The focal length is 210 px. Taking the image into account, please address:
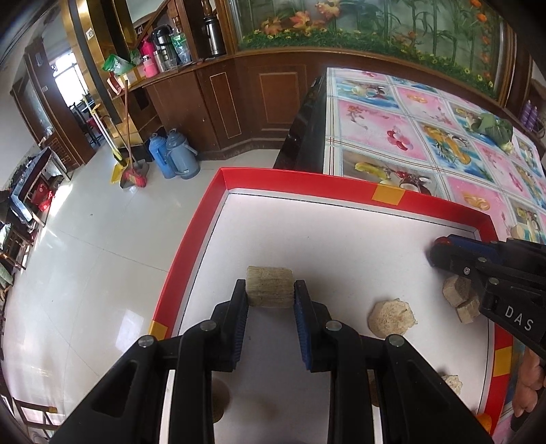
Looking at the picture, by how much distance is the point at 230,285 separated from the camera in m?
0.14

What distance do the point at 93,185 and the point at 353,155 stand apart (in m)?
2.60

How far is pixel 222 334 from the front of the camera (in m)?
0.07

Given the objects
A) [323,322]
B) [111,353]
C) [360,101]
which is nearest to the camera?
[323,322]

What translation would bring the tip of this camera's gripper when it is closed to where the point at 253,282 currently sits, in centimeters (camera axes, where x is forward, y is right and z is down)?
(-2.0, -0.9, -0.7)

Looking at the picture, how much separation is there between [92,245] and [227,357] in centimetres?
182.4

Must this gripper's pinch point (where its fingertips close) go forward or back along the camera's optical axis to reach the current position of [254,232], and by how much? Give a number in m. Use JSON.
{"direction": "forward", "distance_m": 0.025}

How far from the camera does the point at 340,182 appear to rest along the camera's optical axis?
0.484 feet

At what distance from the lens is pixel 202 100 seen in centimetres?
105.0

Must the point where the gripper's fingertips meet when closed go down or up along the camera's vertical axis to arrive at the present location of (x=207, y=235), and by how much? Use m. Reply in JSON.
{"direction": "up", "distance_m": 0.031}

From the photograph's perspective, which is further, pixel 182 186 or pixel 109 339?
pixel 182 186

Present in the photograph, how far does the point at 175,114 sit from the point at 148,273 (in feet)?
3.38

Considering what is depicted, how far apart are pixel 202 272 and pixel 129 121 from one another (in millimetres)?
1880

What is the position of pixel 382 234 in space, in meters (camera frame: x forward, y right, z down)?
(0.147, 0.086, 0.002)

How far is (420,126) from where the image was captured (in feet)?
0.83

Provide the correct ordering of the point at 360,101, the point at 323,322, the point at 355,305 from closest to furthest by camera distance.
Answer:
1. the point at 323,322
2. the point at 355,305
3. the point at 360,101

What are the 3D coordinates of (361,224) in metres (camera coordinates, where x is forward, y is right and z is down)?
(0.153, 0.070, -0.005)

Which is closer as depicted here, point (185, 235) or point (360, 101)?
point (185, 235)

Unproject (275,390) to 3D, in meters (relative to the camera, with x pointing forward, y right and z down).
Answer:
(0.097, 0.003, 0.092)

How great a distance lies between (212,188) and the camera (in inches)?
5.98

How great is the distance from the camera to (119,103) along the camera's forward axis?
1116 millimetres

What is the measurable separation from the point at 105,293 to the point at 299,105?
1.71 metres

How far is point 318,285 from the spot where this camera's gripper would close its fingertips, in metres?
0.03

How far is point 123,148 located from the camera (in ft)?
5.01

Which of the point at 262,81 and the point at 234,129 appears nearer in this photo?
the point at 262,81

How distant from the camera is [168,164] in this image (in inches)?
52.10

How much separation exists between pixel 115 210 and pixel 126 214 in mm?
186
